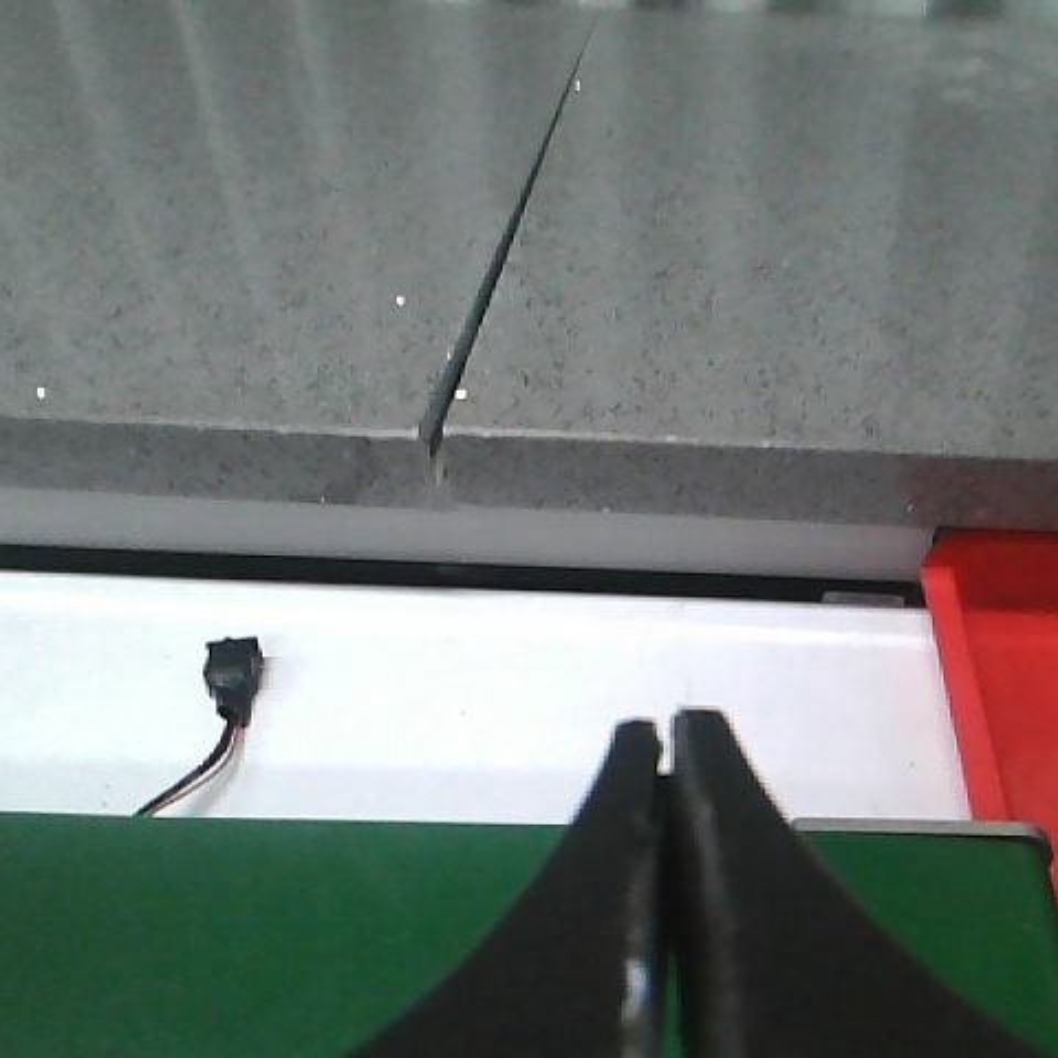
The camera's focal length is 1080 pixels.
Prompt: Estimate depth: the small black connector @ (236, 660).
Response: Approx. 17.9 inches.

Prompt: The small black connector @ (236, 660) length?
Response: Approx. 1.3 inches.

